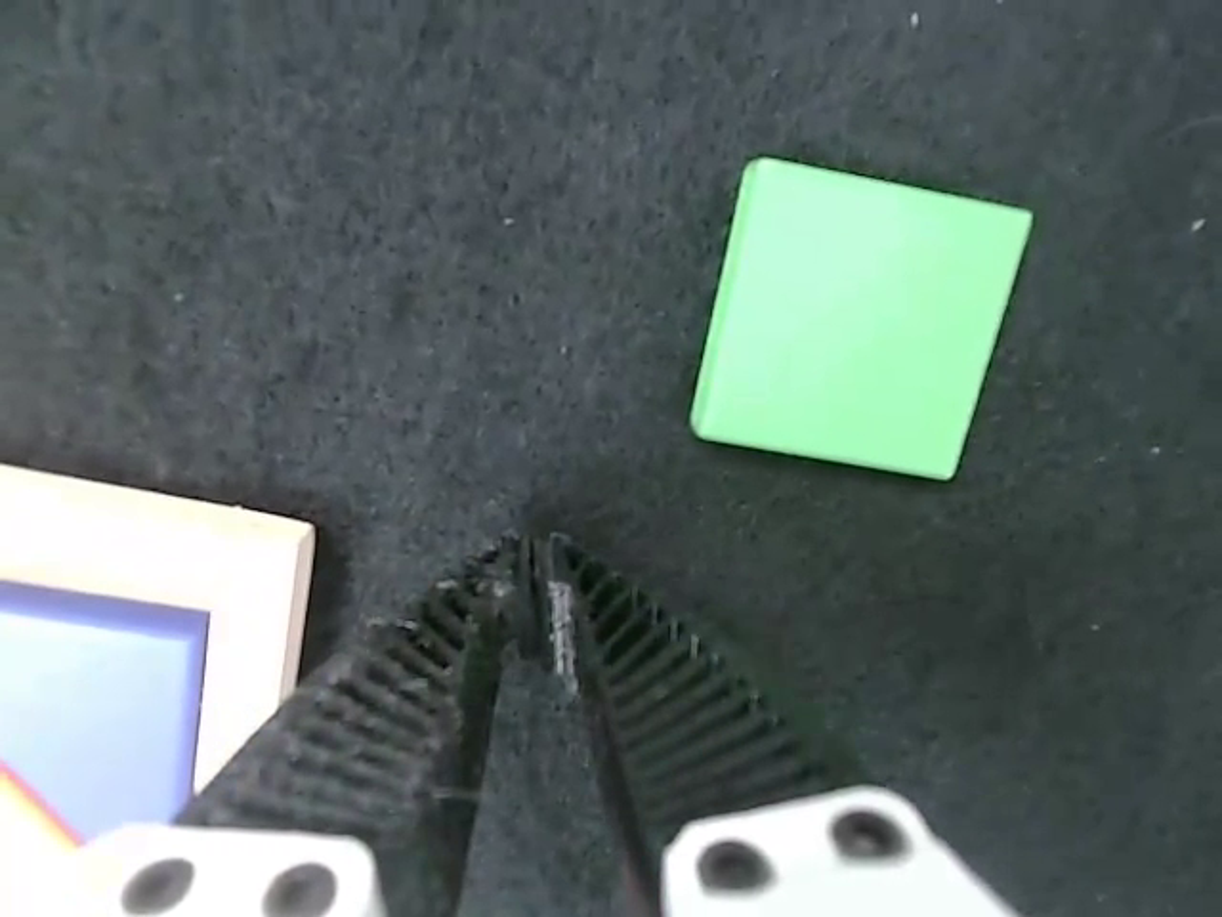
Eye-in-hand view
Q: From this photo, how wide is the green square?
A: 37 mm
